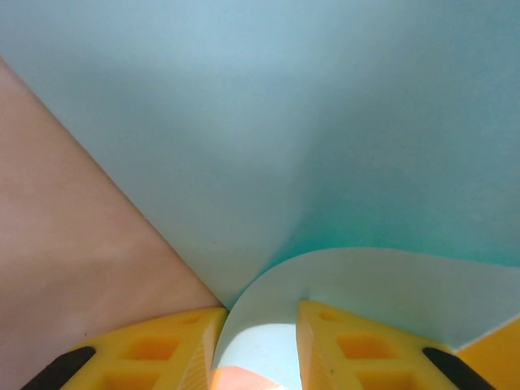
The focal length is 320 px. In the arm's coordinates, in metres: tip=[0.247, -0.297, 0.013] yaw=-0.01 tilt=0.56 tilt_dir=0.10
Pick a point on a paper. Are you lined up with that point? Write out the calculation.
Paper: at (448, 301)
Spot straight below the gripper: (257, 314)
Error right in the image ≈ 0.020 m
Error up in the image ≈ 0.024 m
Image right, in the arm's axes = (cos(yaw), sin(yaw)) = (cos(-0.01), sin(-0.01)) = (1.000, -0.010)
Image up, in the arm's axes = (-sin(yaw), cos(yaw)) = (0.010, 1.000)
Move = error right * image right + error up * image up = 0.020 * (1.000, -0.010) + 0.024 * (0.010, 1.000) = (0.020, 0.024) m
New position = tip + move = (0.247, -0.297) + (0.020, 0.024) = (0.267, -0.273) m
Length of the move = sqrt(0.020^2 + 0.024^2) = 0.031 m
Lined up (within 0.02 m)? 0.031 >= 0.02, so no
